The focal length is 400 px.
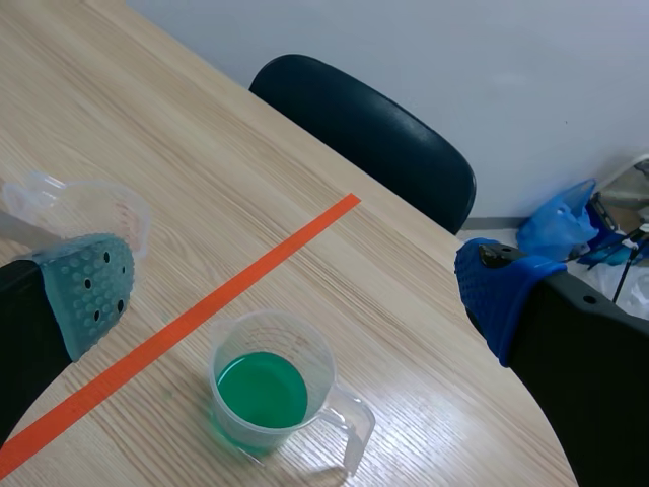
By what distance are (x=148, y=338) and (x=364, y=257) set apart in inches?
10.36

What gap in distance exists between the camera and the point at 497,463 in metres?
0.377

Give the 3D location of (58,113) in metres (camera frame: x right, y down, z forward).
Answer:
(-0.350, -0.165, 0.503)

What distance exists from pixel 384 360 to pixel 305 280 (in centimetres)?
12.3

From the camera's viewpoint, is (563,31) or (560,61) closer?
(563,31)

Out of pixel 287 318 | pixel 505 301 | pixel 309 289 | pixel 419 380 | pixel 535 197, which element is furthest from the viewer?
pixel 535 197

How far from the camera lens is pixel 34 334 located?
80 mm

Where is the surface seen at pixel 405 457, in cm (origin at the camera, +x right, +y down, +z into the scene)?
(6.7, 19.5, 35.5)

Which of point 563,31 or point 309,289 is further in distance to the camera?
point 563,31

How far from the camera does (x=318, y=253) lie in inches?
19.10

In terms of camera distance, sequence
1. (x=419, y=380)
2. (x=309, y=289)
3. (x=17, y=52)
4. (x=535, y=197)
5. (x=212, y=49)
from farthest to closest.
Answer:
(x=535, y=197) → (x=212, y=49) → (x=17, y=52) → (x=309, y=289) → (x=419, y=380)

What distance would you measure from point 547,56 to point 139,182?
1.238 metres

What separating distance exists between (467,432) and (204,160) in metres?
0.448

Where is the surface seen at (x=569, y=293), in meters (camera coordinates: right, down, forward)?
(0.047, 0.010, 0.078)

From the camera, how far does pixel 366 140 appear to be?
0.652 metres

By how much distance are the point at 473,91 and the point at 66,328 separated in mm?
1311

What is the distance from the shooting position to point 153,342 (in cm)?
35.3

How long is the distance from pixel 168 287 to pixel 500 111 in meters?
1.254

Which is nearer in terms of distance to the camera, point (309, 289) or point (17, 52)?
point (309, 289)

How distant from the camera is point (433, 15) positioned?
3.202ft

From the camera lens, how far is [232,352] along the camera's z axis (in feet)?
1.055

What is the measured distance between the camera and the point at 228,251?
44.5 centimetres

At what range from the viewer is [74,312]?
0.089 m
